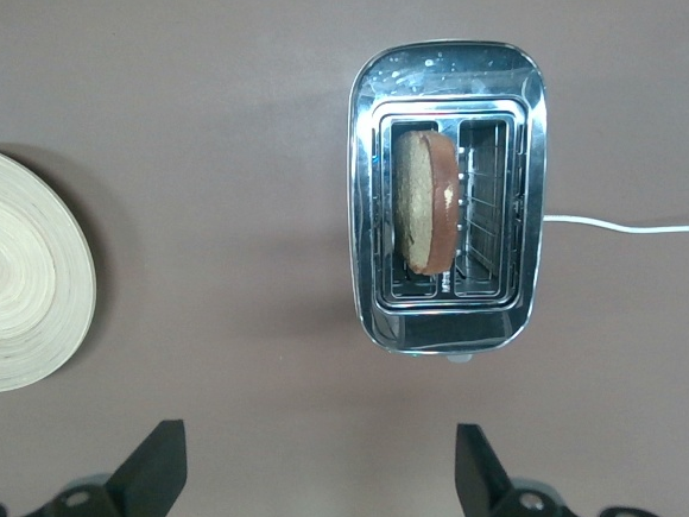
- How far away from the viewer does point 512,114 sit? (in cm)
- 34.3 centimetres
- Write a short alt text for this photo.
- Bread in a shiny toaster, seen from above
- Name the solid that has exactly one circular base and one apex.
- A cone
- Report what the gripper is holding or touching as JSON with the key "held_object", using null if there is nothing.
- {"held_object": null}
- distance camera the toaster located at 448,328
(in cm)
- 38.2 centimetres
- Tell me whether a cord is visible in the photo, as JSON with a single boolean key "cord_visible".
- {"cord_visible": true}
